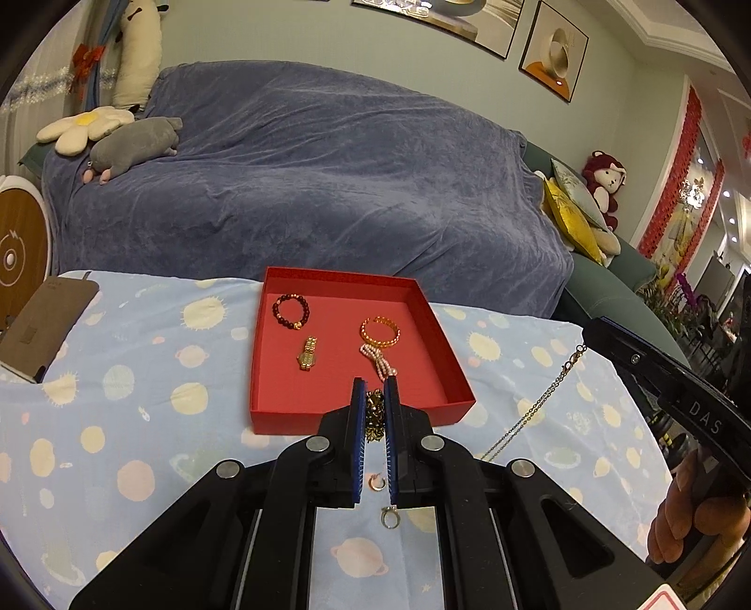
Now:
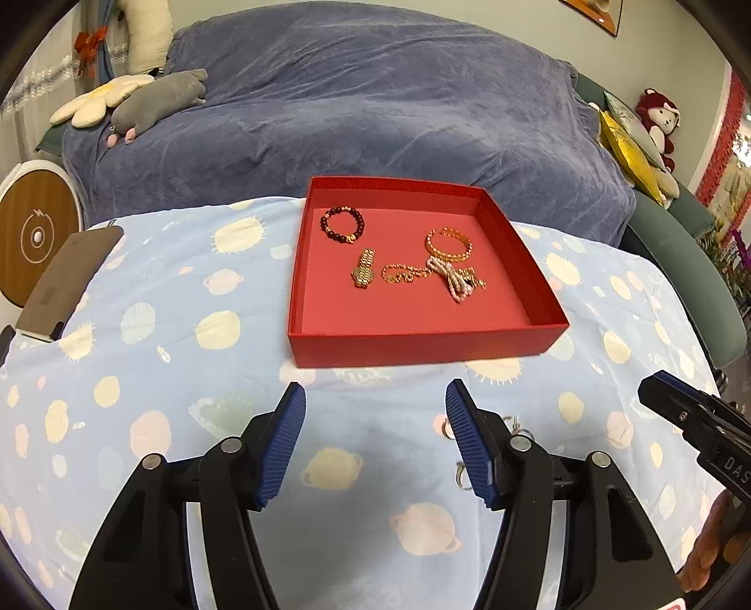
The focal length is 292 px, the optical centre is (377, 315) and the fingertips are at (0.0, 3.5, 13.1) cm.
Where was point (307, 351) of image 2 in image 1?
[262, 421]
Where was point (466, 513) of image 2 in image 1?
[391, 546]
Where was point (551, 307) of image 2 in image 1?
[462, 386]
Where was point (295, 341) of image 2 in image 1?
[253, 414]
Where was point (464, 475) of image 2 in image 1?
[387, 517]
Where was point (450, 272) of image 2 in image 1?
[378, 358]
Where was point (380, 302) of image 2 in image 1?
[320, 382]
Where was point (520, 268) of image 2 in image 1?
[440, 351]
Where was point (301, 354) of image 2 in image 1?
[258, 424]
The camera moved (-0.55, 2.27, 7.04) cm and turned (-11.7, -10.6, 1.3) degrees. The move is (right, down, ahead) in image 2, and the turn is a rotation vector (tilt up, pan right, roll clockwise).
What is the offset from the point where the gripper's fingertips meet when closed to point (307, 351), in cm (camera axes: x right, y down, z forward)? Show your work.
Same point in image 1: (262, 421)
Lens distortion: too large to triangulate
Depth ~ 20.6 cm
Right of the camera ~ -5.1 cm
Down from the camera ~ 2.6 cm
From the fingertips = (right, down, depth) - fingertips = (-5.1, 2.6, 20.6) - (0.0, 3.5, 13.1) = (-5.1, -0.9, 7.5) cm
Between the fingers? no
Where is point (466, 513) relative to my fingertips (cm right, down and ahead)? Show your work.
Same point in image 1: (391, 546)
Lens distortion: too large to triangulate
Depth ~ 16.8 cm
Right of the camera ~ 6.5 cm
Down from the camera ~ 14.3 cm
From the fingertips = (right, down, depth) - fingertips = (6.5, 14.3, 16.8) - (0.0, 3.5, 13.1) = (6.5, 10.8, 3.7) cm
Between the fingers? no
